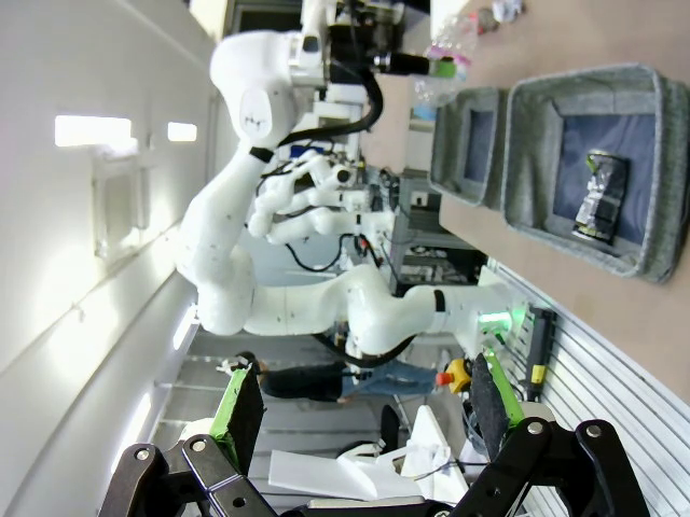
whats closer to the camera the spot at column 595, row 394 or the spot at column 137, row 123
spot at column 595, row 394
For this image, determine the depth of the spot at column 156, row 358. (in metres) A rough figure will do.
3.4
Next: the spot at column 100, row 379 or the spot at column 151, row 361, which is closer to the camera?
spot at column 100, row 379
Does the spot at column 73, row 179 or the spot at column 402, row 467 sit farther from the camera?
spot at column 73, row 179
